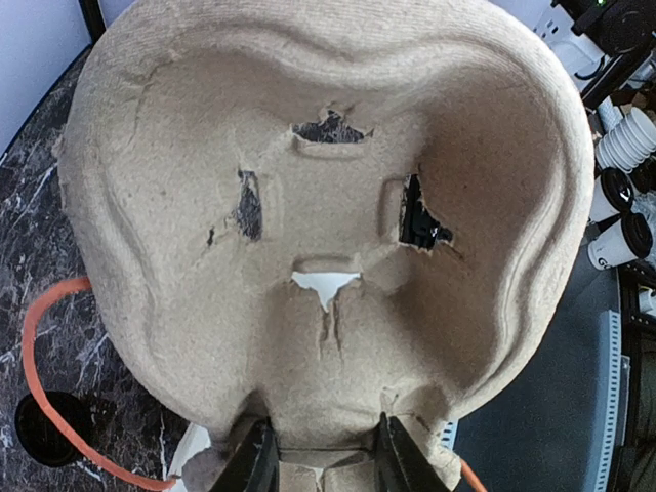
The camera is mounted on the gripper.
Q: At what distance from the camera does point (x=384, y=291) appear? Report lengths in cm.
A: 10.9 centimetres
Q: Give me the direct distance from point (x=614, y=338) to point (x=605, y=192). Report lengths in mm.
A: 278 millimetres
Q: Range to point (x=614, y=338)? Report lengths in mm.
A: 490 millimetres
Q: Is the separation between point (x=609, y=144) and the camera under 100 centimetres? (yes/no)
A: Yes
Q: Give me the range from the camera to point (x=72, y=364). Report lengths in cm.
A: 35.8 centimetres
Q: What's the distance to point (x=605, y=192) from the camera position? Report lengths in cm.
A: 47.7 centimetres
